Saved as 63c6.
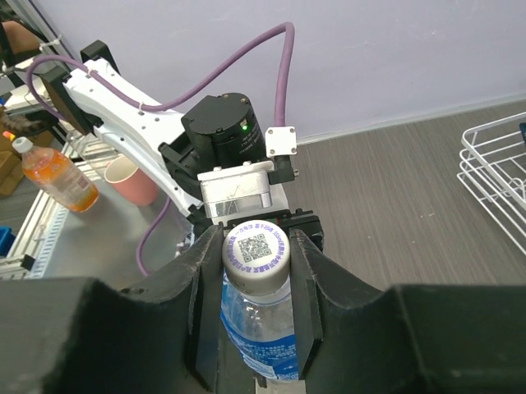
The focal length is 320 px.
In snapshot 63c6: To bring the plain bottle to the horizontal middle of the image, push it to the right.
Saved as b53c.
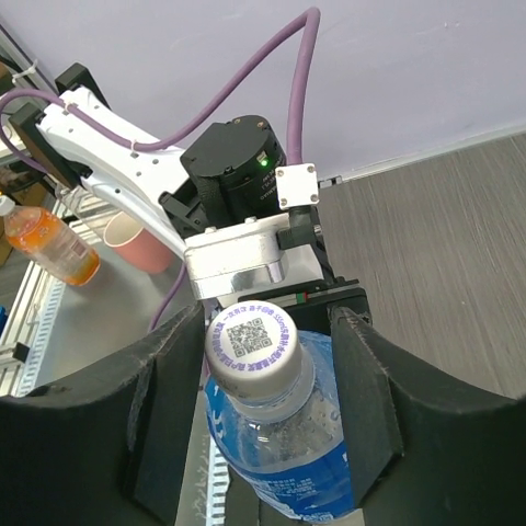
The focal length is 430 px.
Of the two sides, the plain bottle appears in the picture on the left.
